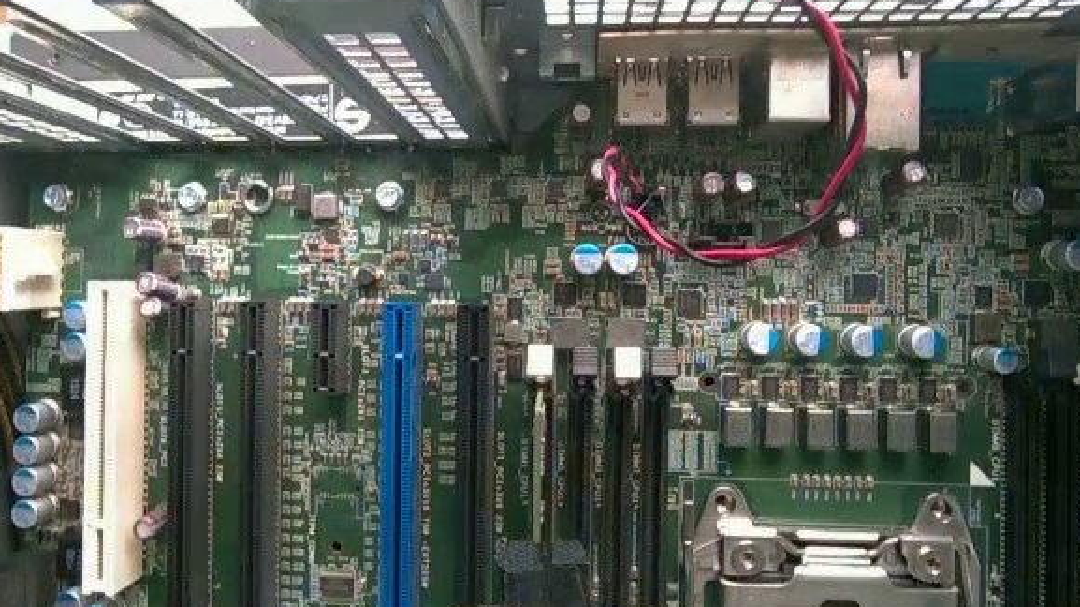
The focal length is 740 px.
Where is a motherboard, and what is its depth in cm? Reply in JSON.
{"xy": [392, 373], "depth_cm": 20.0}
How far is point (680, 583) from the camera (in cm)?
20.1
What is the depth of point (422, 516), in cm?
20.8
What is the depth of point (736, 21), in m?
0.166
